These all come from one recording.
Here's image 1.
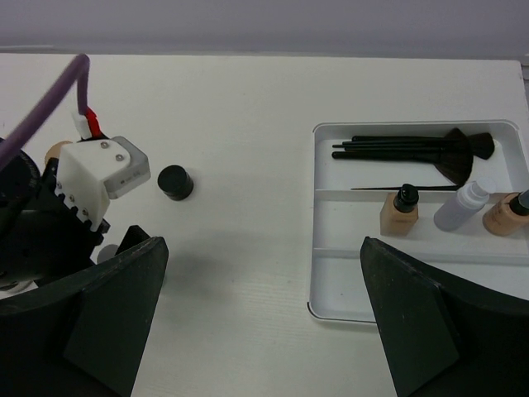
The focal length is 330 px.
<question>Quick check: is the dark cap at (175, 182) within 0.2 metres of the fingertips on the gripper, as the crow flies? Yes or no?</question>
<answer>no</answer>
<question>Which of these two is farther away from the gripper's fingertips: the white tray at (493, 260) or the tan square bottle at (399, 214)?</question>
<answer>the white tray</answer>
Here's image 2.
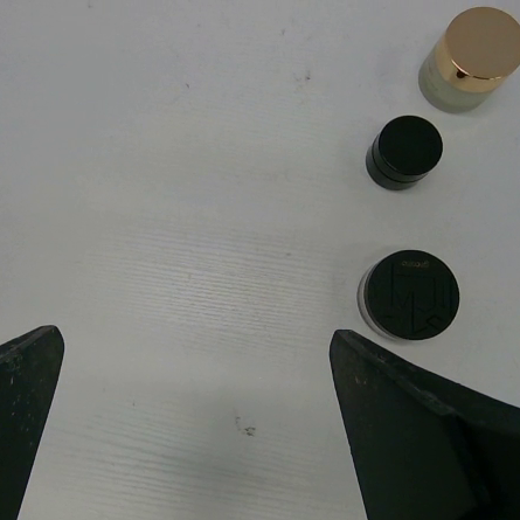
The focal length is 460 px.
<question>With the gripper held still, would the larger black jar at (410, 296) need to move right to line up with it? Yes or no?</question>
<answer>no</answer>
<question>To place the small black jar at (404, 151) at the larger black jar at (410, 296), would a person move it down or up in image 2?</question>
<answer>down</answer>
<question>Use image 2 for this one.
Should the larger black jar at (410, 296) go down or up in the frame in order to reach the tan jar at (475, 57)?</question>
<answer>up</answer>
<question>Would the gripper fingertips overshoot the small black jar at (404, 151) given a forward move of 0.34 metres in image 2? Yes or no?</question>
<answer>yes</answer>
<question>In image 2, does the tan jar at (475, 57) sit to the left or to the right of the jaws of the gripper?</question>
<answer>right</answer>
